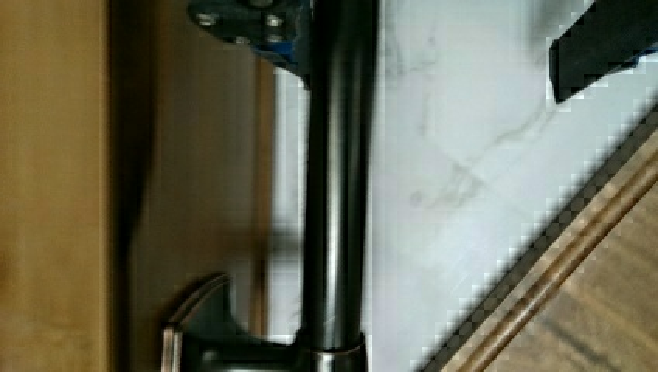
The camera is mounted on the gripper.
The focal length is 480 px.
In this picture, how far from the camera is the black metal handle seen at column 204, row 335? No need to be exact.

16 centimeters

